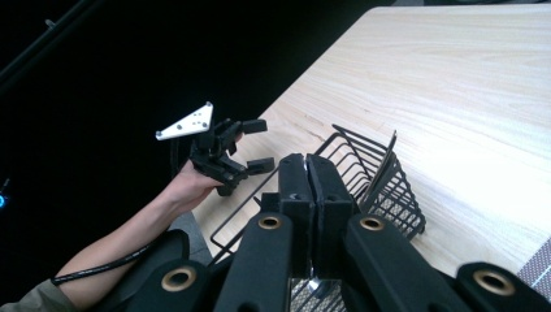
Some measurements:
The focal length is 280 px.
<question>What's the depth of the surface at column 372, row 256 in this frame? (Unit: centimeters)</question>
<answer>5.8 centimeters or so.</answer>
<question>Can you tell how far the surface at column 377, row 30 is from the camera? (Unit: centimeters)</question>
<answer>About 58.4 centimeters from the camera.</answer>
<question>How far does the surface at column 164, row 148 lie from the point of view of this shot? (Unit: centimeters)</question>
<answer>Estimated at 113.2 centimeters.</answer>
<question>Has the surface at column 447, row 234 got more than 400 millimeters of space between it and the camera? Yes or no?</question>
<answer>No.</answer>
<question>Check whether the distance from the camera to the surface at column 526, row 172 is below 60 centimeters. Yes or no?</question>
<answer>Yes.</answer>
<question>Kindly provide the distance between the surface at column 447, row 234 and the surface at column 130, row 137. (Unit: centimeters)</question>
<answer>105.4 centimeters or so.</answer>
